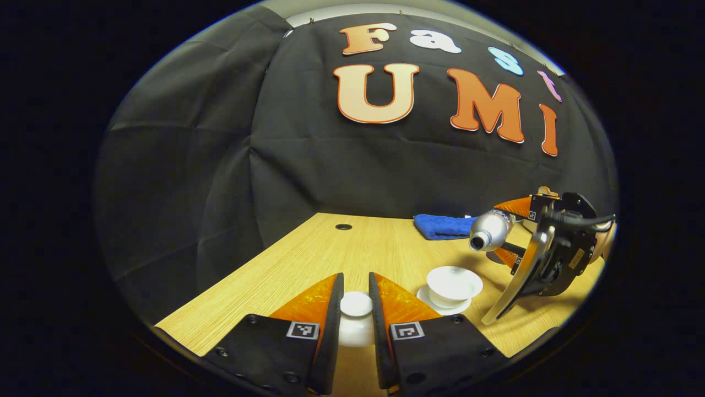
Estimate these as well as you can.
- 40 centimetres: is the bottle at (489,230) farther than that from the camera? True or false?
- False.
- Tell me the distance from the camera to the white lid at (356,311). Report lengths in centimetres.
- Relative to the camera, the white lid at (356,311) sits at a depth of 9.1 centimetres.
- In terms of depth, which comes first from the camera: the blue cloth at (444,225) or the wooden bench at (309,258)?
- For the blue cloth at (444,225) versus the wooden bench at (309,258), closer to the camera is the wooden bench.
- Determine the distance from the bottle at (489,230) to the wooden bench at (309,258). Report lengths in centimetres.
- The estimated distance from the wooden bench at (309,258) to the bottle at (489,230) is 35.3 centimetres.
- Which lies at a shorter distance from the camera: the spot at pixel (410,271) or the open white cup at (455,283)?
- Out of the spot at pixel (410,271) and the open white cup at (455,283), closest to the camera is the open white cup at (455,283).
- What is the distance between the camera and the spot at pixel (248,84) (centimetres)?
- Looking through the camera, the spot at pixel (248,84) is about 46.2 centimetres away.
